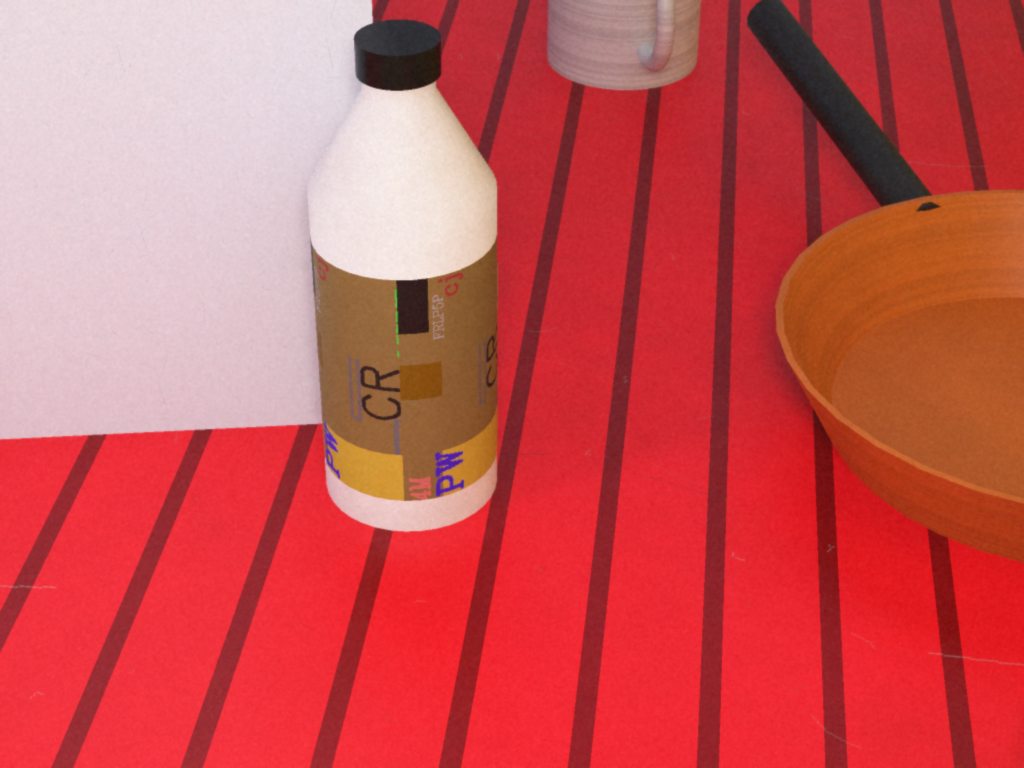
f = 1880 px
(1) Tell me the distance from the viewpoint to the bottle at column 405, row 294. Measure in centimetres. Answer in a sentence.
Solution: It's about 66.4cm away.
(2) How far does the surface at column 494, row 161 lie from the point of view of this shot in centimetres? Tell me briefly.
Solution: Looks like 97.4cm.
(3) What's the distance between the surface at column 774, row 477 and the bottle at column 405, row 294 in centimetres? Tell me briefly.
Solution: About 18.3cm apart.
